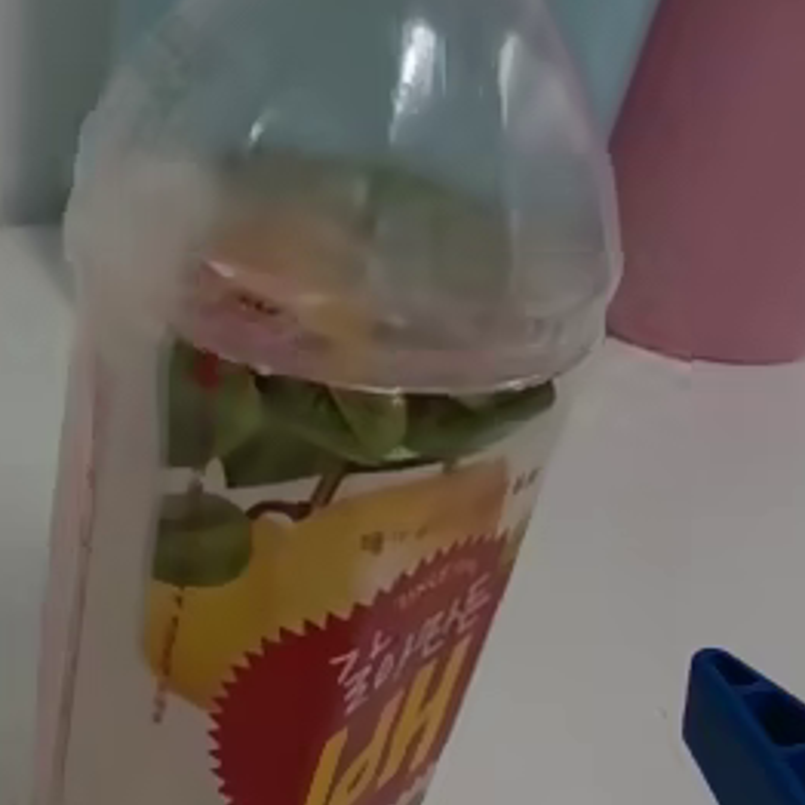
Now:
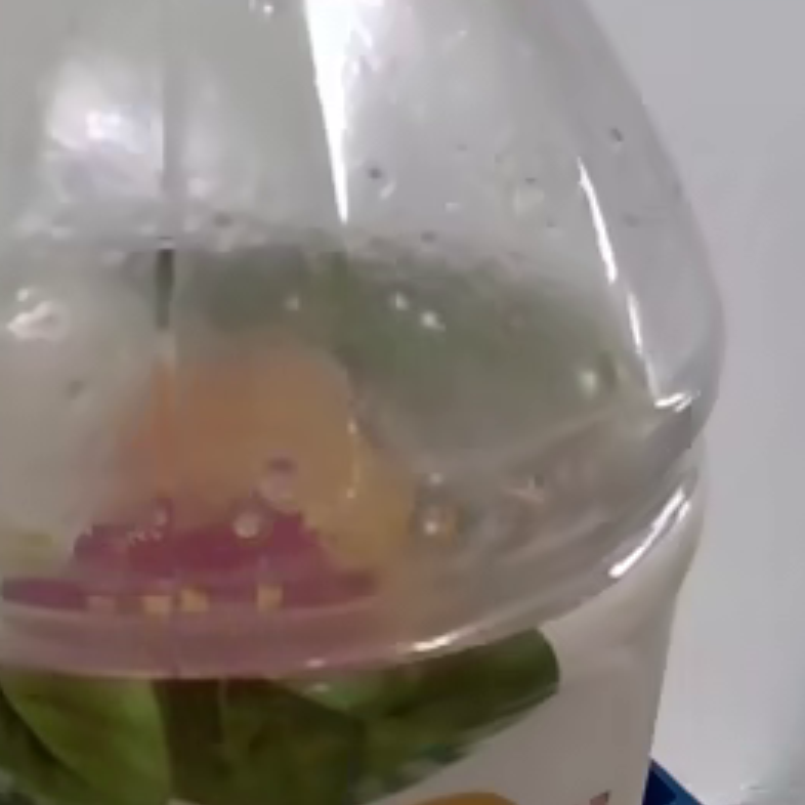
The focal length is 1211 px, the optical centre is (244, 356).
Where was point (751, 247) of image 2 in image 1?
out of view
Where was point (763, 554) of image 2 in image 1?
out of view
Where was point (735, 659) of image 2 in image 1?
out of view
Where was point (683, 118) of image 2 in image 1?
out of view
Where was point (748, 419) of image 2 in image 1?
out of view
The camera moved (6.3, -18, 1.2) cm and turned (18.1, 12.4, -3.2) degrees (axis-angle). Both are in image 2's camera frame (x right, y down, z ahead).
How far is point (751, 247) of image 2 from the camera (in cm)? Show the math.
In image 1: out of view, so can't triangulate
Depth by eye ≈ 64.8 cm
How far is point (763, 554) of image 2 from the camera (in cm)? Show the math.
In image 1: out of view, so can't triangulate
Depth by eye ≈ 77.5 cm
